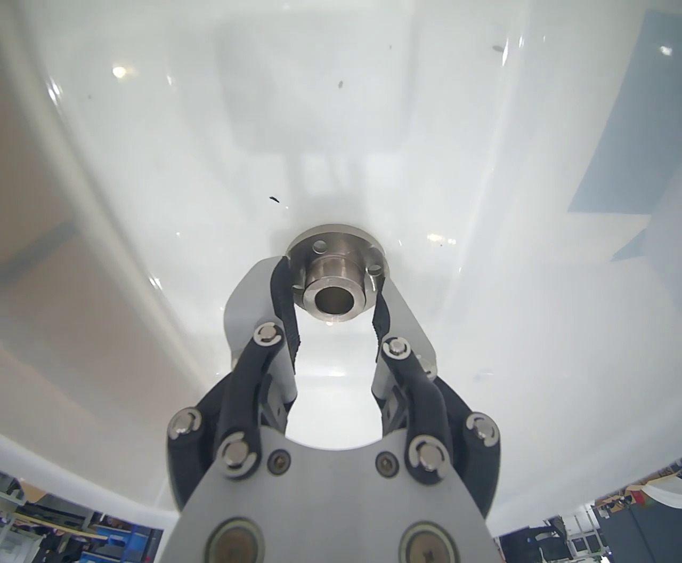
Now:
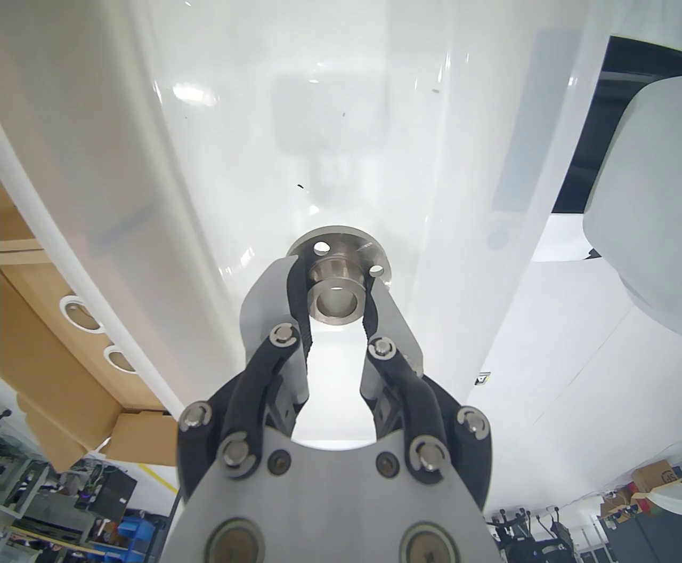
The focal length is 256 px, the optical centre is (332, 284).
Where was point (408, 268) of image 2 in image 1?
[429, 307]
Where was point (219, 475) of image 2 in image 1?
on the gripper
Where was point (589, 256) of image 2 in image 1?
[611, 258]
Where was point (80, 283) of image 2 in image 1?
out of view
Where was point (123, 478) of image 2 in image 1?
hidden
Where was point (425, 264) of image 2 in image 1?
[453, 301]
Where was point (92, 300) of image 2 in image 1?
out of view
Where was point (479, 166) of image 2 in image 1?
[547, 173]
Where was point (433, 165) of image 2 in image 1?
[479, 169]
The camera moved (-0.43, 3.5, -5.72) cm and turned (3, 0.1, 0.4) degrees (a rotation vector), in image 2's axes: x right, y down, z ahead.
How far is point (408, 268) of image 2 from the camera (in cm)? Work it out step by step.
In image 1: (429, 307)
Lens distortion: small
Without the rotation = (429, 307) rotated by (-3, -0.1, -0.4) degrees = (429, 320)
Shift in y = 320 - 268 = 52 px
Pixels from centre = 320 - 284 = 36 px
Depth = (focal length · move down - pixels from centre · move ahead) / shift = (256 · 3.5 - 36 · (-5.72)) / 52 = (896 - (-205.92)) / 52 = 1101.92 / 52 = 21.2 cm
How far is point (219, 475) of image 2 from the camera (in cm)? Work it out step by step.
In image 1: it moves with the camera, so can't triangulate
Depth ≈ 5.6 cm
